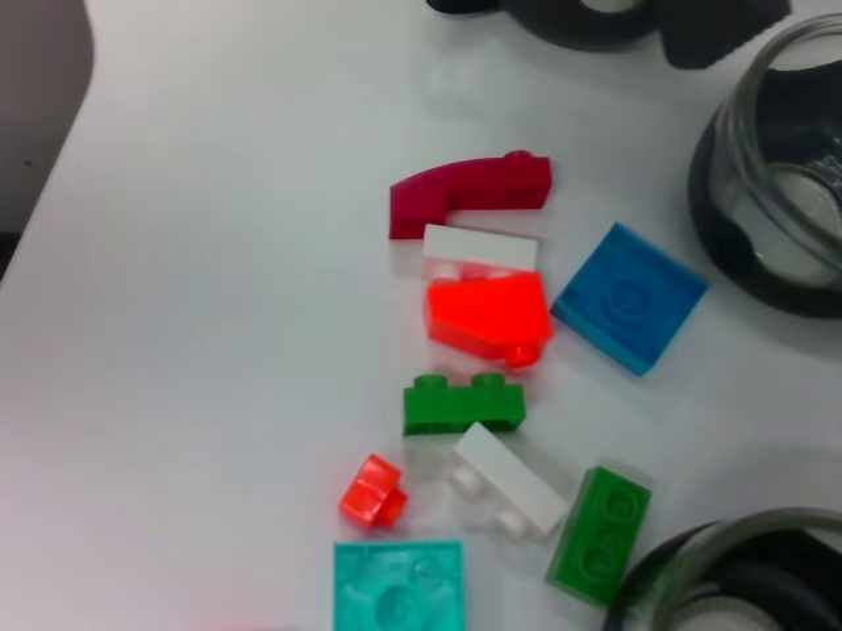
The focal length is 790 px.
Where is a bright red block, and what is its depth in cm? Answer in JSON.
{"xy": [486, 316], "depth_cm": 21.3}
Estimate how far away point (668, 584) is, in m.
0.164
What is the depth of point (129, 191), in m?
0.232
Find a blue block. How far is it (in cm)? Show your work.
Position in the image: (630, 296)
Endpoints: (594, 346), (662, 252)
Size in the image = √((662 - 594)² + (346 - 252)²) = 116 px
Real size ≈ 3.4 cm
Depth = focal length · real size / size in the image = 790 · 3.4 / 116 = 23.2 cm
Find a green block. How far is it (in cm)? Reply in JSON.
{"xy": [600, 531], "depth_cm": 20.0}
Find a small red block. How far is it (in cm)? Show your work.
Position in the image: (372, 493)
Endpoints: (359, 525), (395, 466)
Size in the image = √((395 - 359)² + (525 - 466)²) = 69 px
Real size ≈ 1.6 cm
Depth = focal length · real size / size in the image = 790 · 1.6 / 69 = 18.3 cm
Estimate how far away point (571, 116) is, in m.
0.253
